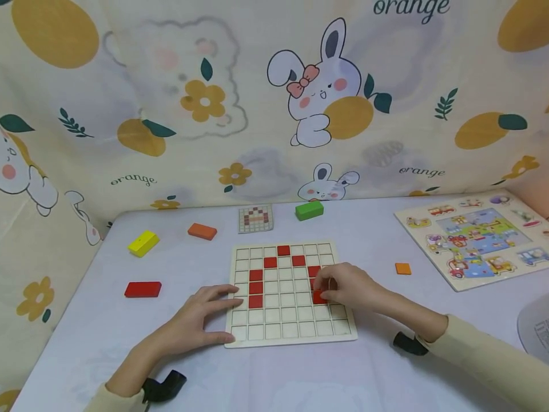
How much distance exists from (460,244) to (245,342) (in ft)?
1.553

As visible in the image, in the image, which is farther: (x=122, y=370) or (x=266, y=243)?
(x=266, y=243)

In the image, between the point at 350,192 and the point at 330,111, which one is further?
the point at 350,192

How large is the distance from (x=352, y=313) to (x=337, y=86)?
1.394 ft

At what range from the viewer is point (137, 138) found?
1.624 feet

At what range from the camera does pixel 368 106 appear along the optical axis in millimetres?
472

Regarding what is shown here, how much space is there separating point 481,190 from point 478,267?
0.265 m

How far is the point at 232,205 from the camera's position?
27.13 inches

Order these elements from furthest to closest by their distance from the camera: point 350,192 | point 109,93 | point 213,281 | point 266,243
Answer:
point 350,192 > point 266,243 > point 213,281 > point 109,93

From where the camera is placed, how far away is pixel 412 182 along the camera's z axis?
24.70 inches

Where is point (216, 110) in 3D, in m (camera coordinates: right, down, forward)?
(-0.096, -0.173, 0.450)

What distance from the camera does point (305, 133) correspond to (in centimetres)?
51.0

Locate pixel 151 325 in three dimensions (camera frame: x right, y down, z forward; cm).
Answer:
(-21.8, 23.6, 49.0)

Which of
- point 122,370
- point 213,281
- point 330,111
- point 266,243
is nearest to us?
point 122,370

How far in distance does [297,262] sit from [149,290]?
0.294m

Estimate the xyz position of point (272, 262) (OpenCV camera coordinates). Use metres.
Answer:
(-0.005, 0.128, 0.560)

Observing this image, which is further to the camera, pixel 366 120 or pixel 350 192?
pixel 350 192

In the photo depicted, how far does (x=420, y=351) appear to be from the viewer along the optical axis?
39.3 centimetres

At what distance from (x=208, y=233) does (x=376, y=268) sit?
1.200 ft

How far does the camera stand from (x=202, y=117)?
1.504ft

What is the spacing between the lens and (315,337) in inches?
17.74

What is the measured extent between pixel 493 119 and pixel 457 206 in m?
0.244

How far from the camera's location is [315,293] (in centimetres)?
49.0
